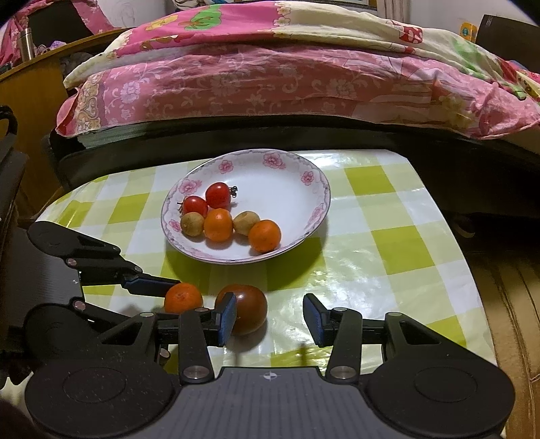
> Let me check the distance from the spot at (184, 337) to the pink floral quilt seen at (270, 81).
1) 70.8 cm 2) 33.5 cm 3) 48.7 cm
2
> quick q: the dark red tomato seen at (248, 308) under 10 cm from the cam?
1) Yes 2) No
2
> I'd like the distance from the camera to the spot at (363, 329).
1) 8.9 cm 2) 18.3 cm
1
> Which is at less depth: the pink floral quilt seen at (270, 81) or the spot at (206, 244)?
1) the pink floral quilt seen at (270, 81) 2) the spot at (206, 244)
2
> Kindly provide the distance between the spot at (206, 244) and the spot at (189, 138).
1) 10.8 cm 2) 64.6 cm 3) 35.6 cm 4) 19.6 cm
4
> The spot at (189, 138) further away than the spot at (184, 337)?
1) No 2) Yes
2
